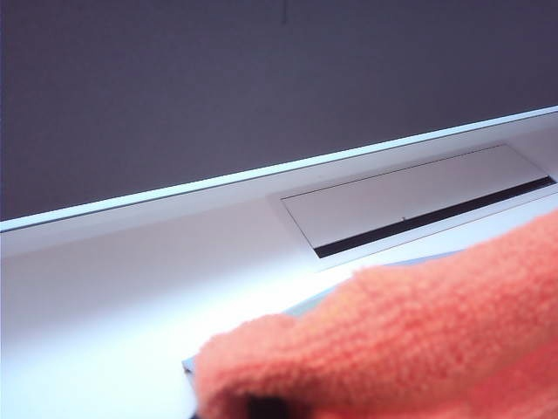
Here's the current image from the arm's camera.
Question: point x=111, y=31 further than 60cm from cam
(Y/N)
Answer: N

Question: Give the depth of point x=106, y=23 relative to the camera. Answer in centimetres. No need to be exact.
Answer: 29cm

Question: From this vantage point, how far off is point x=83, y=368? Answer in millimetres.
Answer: 296mm

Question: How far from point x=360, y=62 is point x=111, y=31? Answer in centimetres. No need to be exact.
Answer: 24cm

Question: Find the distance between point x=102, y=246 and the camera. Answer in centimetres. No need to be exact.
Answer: 38cm

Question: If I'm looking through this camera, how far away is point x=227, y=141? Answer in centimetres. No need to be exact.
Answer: 42cm

